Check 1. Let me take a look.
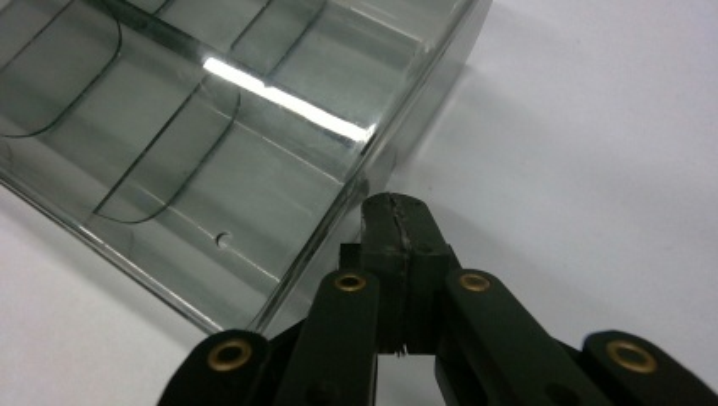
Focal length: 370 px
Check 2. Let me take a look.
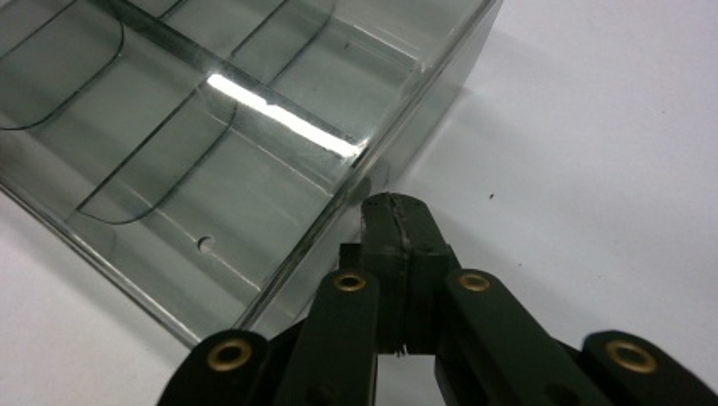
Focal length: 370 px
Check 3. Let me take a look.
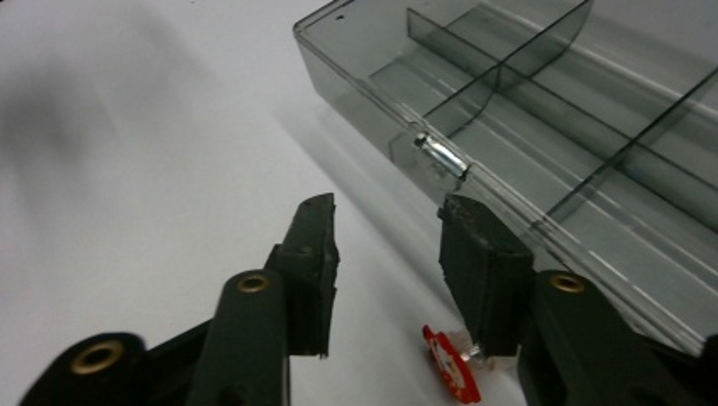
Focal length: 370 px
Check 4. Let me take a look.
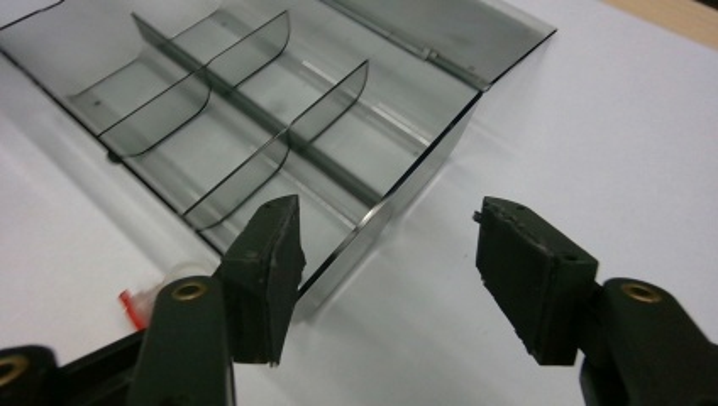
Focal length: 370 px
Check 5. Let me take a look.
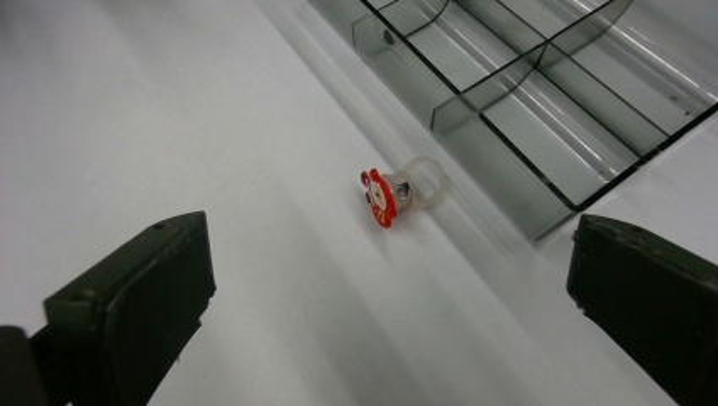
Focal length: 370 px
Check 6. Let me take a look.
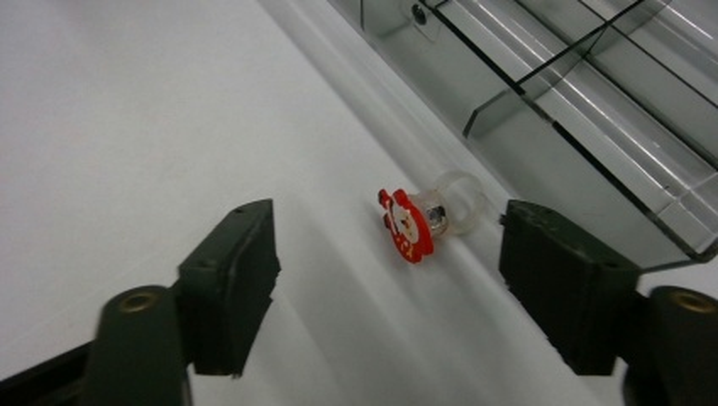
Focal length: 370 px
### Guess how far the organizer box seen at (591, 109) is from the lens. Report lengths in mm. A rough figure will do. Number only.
140

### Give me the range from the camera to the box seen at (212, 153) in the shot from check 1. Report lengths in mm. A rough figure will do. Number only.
124

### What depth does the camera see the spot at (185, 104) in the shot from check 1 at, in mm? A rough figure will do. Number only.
133

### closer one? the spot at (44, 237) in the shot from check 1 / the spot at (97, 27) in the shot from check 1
spot at (44, 237) in the shot from check 1

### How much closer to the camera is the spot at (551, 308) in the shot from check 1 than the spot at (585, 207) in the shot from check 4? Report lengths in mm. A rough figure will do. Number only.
71

